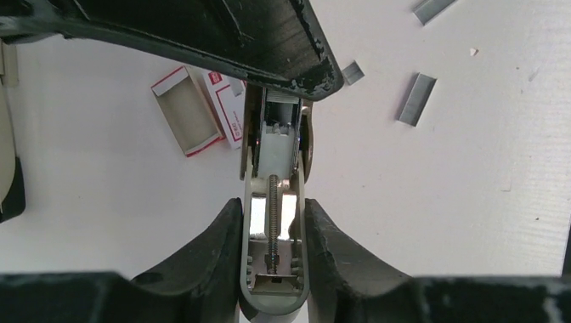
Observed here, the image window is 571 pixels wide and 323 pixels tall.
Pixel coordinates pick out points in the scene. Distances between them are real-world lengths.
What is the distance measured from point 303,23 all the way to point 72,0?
63mm

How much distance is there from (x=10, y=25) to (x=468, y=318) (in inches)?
4.44

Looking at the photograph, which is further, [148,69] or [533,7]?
[148,69]

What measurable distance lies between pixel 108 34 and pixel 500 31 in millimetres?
238

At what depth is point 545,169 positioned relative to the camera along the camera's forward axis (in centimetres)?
24.0

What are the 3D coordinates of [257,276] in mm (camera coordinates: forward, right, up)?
(113, -9, -36)

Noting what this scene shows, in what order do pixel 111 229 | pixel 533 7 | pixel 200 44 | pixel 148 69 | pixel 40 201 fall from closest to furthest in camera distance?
pixel 200 44 < pixel 533 7 < pixel 148 69 < pixel 111 229 < pixel 40 201

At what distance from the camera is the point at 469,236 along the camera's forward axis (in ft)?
0.850

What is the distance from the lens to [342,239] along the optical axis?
99 mm

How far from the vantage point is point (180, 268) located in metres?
0.078

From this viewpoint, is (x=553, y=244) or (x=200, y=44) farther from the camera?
(x=553, y=244)

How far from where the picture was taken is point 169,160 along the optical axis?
322 millimetres

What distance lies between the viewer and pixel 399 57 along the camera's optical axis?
0.843 feet

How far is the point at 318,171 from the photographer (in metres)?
0.285

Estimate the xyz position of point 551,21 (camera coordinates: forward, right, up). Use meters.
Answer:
(0.229, 0.166, 0.087)

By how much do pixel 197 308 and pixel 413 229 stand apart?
9.59 inches

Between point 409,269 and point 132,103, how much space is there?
0.270 m

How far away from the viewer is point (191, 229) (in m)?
0.325

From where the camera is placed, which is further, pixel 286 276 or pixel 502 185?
pixel 502 185

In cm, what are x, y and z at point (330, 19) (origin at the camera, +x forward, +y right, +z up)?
(26.7, 3.2, 10.3)

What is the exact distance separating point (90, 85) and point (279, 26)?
290mm

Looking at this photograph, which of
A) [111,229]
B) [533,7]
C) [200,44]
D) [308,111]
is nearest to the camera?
[200,44]

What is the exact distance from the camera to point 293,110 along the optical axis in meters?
0.129
